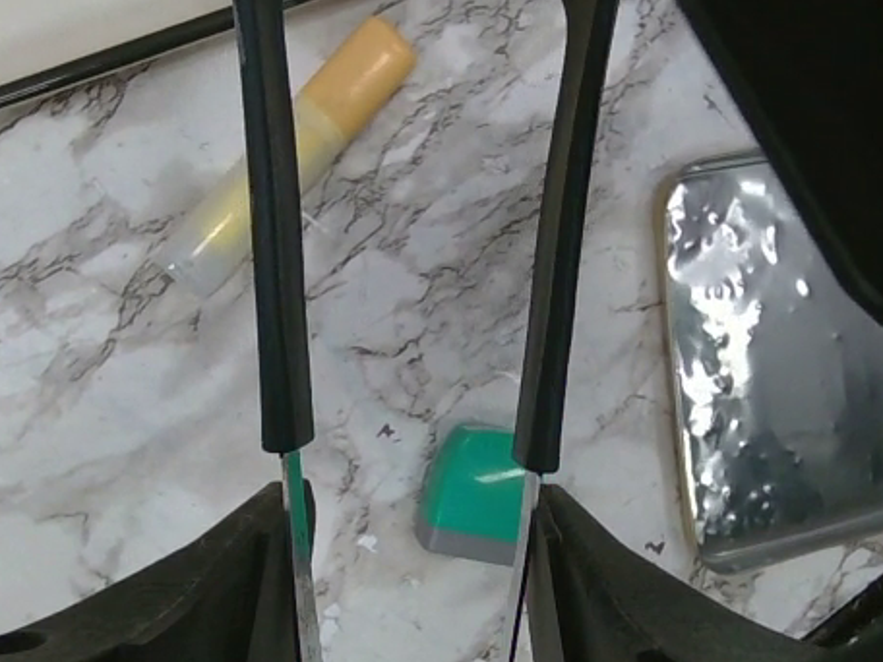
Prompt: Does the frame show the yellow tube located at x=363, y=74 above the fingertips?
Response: Yes.

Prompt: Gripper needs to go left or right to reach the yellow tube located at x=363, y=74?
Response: Left.

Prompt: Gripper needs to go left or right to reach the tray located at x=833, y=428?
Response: Right.

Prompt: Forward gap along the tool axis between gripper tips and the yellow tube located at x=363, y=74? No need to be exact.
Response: 0.18 m.

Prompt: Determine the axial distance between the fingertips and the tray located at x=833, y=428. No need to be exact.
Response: 0.14 m.

